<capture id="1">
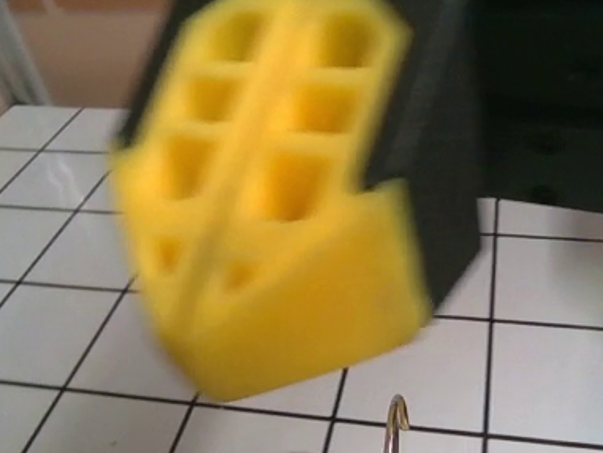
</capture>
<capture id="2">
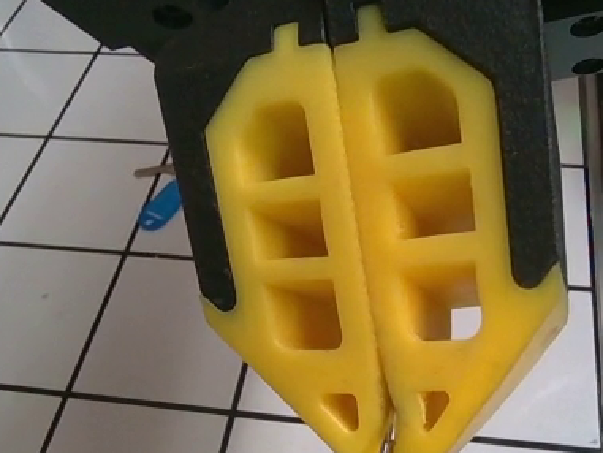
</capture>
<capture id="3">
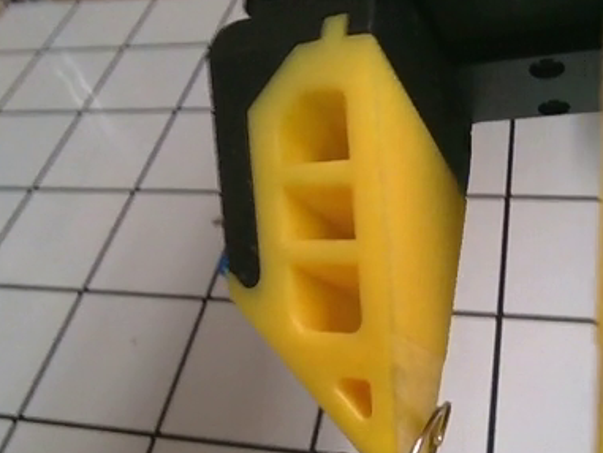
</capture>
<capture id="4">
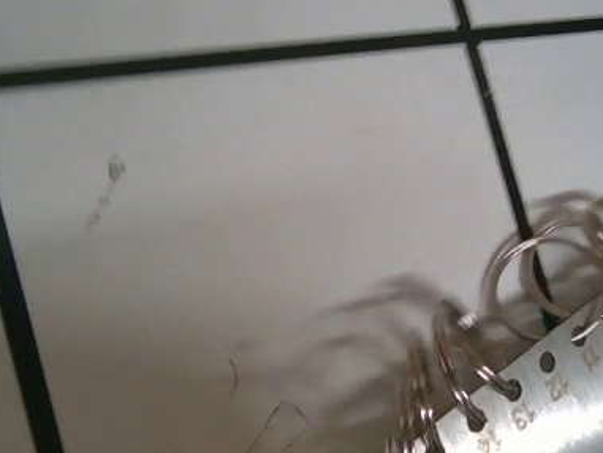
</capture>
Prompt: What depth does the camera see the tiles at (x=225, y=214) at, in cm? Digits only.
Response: 12

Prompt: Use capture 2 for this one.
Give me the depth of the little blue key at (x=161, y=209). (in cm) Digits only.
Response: 45

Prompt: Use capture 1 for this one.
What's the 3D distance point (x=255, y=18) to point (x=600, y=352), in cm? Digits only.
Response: 39

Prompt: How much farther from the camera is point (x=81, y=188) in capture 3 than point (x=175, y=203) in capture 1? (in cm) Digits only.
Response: 46

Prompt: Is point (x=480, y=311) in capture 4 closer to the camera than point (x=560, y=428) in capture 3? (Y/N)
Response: Y

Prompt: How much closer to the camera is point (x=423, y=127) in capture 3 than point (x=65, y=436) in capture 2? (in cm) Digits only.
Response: 25

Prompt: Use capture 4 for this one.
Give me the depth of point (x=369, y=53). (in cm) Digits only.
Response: 13

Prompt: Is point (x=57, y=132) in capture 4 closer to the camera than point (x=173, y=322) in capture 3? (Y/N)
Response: Y

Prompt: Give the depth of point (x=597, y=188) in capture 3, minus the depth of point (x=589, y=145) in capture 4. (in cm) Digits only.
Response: 28

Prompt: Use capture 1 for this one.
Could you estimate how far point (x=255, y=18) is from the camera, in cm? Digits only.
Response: 11

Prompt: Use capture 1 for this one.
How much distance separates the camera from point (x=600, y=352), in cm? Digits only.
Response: 41

